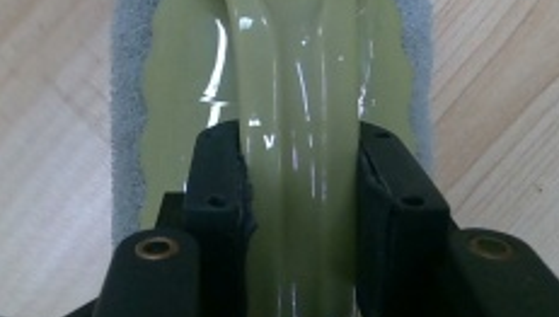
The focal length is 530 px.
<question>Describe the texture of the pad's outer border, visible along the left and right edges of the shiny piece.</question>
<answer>It looks rough and finely speckled.</answer>
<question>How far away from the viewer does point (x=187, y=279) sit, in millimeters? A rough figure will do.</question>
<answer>About 65 mm</answer>
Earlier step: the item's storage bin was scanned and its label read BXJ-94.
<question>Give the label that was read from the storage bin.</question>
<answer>BXJ-94</answer>
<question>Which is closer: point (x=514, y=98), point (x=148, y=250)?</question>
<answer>Point (x=148, y=250)</answer>
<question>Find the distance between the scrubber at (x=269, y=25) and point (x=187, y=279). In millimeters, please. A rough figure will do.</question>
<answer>About 46 mm</answer>
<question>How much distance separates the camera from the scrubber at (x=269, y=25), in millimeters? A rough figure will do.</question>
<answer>About 89 mm</answer>
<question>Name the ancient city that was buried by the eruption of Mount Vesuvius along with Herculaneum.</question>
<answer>Pompeii</answer>
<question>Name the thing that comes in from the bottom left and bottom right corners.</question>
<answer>gripper fingers</answer>
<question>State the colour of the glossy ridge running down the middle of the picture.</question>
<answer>olive green</answer>
